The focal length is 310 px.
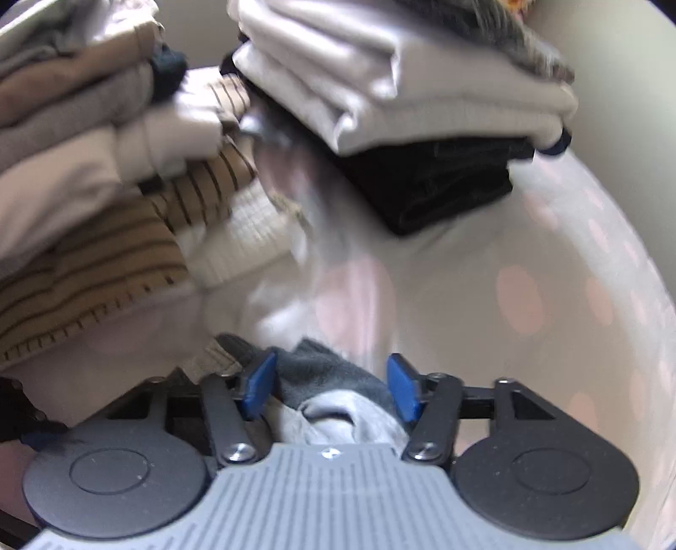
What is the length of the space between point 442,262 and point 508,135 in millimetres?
137

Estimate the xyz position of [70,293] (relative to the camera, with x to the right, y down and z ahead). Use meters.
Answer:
(-0.141, 0.005, 0.127)

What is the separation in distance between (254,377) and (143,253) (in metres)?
0.09

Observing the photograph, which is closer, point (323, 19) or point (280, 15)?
point (323, 19)

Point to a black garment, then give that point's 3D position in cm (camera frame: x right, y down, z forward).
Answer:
[427,182], at (7.5, -8.1, 23.5)

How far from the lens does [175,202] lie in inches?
6.11

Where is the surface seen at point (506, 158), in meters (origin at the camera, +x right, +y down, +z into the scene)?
(0.176, -0.127, 0.266)

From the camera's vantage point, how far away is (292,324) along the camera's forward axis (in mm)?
212

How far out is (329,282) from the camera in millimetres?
232

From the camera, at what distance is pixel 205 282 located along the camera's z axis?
20.8cm

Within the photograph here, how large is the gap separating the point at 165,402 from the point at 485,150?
0.942ft

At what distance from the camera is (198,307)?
0.21 metres

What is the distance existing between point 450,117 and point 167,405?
21.5 centimetres

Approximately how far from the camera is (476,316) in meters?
0.24

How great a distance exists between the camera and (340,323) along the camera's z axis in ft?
0.71

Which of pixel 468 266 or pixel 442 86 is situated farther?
pixel 468 266

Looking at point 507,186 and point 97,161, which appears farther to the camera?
point 507,186

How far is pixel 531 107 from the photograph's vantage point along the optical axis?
207 mm
